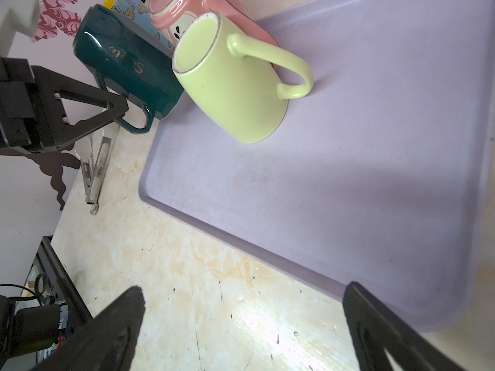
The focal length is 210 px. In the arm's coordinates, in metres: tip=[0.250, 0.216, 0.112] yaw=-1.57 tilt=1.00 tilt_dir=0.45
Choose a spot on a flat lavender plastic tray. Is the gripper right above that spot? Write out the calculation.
Flat lavender plastic tray: at (372, 161)
Where the gripper would land: (309, 287)
Gap right in the image ≈ 0.060 m
Gap up in the image ≈ 0.090 m
Image right, in the arm's axes = (cos(yaw), sin(yaw)) = (cos(-1.57), sin(-1.57)) = (0.001, -1.000)
Image up, in the arm's axes = (-sin(yaw), cos(yaw)) = (1.000, 0.001)
Move = gap right · image right + gap up · image up = 0.060 · (0.001, -1.000) + 0.090 · (1.000, 0.001) = (0.090, -0.060) m
New position = tip + move = (0.250, 0.216) + (0.090, -0.060) = (0.340, 0.156) m
Length of the move = √(0.090² + (-0.060)²) = 0.108 m
Lined up (within 0.02 m)? 0.108 ≥ 0.02, so no
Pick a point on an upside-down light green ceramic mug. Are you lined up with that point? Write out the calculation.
Upside-down light green ceramic mug: at (231, 96)
Where the gripper would land: (309, 287)
Gap right in the image ≈ -0.034 m
Gap up in the image ≈ 0.146 m
Image right, in the arm's axes = (cos(yaw), sin(yaw)) = (cos(-1.57), sin(-1.57)) = (0.001, -1.000)
Image up, in the arm's axes = (-sin(yaw), cos(yaw)) = (1.000, 0.001)
Move = gap right · image right + gap up · image up = -0.034 · (0.001, -1.000) + 0.146 · (1.000, 0.001) = (0.146, 0.034) m
New position = tip + move = (0.250, 0.216) + (0.146, 0.034) = (0.396, 0.250) m
Length of the move = √(0.146² + 0.034²) = 0.150 m
Lined up (within 0.02 m)? 0.150 ≥ 0.02, so no
